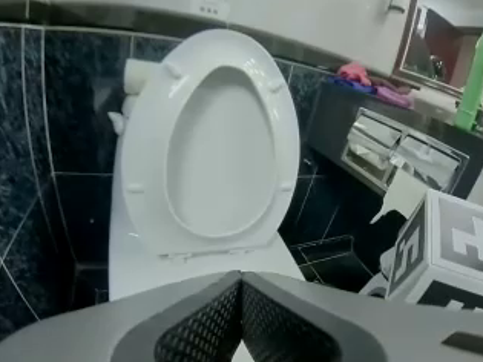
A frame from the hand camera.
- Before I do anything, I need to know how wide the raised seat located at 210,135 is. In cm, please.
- Close to 34 cm.
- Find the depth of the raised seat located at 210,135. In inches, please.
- Roughly 18 in from the viewpoint.
